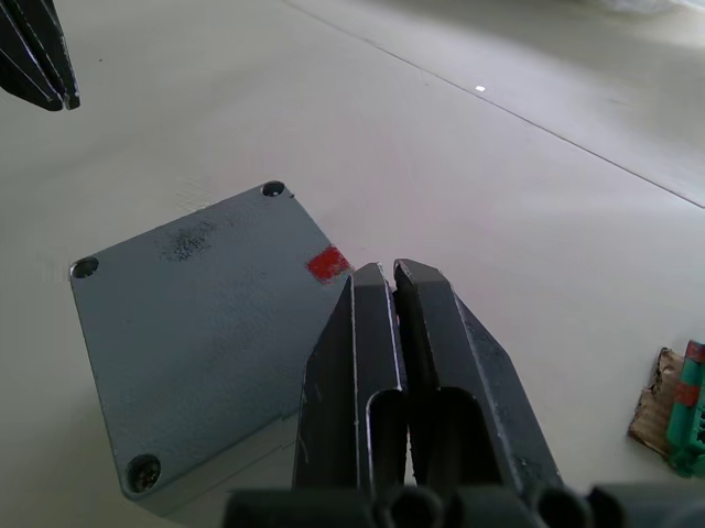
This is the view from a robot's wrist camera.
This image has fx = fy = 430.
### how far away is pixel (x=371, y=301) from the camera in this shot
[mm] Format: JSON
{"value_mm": 78}

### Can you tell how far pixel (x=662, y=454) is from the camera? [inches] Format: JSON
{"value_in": 5.5}

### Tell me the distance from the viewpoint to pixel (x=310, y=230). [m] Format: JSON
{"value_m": 0.132}

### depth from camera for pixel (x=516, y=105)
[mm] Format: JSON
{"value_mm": 277}

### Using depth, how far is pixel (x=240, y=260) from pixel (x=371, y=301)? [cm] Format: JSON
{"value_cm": 5.9}

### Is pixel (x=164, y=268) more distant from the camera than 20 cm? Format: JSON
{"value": false}

